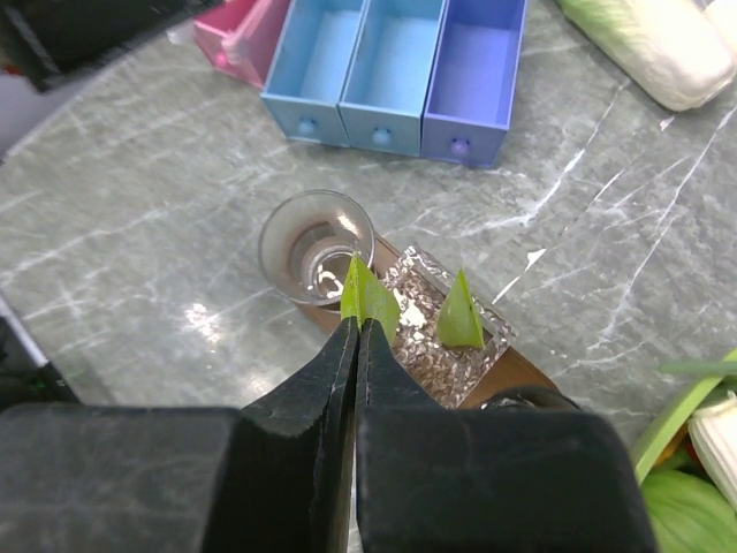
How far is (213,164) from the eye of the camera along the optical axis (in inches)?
19.31

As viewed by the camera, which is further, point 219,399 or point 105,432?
point 219,399

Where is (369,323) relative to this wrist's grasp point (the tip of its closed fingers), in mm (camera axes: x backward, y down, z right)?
(11, -3, 3)

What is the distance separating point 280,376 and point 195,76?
35.7 centimetres

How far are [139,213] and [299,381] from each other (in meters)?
0.47

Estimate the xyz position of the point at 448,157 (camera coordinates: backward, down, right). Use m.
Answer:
(-0.455, -0.117, 0.072)

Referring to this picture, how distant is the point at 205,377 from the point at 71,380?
0.462 feet

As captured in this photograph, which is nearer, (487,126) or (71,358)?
(487,126)

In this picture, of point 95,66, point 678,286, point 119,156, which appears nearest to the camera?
point 95,66

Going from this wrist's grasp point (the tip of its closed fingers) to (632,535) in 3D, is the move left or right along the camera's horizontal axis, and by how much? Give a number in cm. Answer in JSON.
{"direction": "right", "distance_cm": 2.2}

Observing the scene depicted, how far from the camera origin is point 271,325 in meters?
0.44

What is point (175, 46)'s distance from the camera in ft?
1.75

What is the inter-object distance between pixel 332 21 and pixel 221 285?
321 mm

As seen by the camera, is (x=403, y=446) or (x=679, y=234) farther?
(x=679, y=234)

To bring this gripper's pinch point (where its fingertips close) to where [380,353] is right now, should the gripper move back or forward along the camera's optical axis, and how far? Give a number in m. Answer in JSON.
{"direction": "back", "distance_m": 0.039}

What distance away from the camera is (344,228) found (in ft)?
1.17

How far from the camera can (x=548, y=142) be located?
18.10 inches

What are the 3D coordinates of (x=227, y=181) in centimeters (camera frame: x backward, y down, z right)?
(-48.4, -9.9, -16.0)

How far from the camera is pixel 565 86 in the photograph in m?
0.47

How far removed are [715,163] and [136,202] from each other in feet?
1.96

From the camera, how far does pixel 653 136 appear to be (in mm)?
451

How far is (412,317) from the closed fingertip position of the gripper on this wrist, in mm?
177

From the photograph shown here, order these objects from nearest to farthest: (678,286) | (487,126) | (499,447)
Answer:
(499,447) → (487,126) → (678,286)

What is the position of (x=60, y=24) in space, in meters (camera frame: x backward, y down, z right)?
(-0.156, -0.087, -0.110)

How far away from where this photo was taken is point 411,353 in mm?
319

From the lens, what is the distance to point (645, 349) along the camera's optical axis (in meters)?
0.41

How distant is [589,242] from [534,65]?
202 mm
